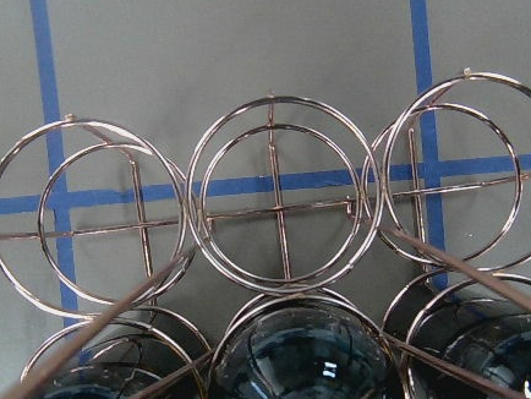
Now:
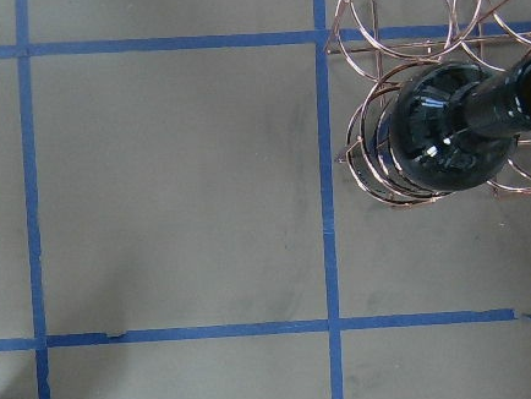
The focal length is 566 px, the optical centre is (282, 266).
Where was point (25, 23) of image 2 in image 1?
out of view
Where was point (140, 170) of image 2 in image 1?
out of view
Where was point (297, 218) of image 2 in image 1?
out of view
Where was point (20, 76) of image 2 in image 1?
out of view
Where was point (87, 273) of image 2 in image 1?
out of view
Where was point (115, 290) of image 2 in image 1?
out of view
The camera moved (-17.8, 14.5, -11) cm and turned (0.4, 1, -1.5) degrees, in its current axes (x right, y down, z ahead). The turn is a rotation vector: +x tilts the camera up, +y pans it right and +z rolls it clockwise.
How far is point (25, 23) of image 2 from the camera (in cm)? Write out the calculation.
Same point in image 1: out of view, so can't triangulate
Depth ≈ 45.9 cm
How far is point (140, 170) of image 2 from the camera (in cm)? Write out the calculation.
Same point in image 1: out of view, so can't triangulate
Depth ≈ 46.8 cm
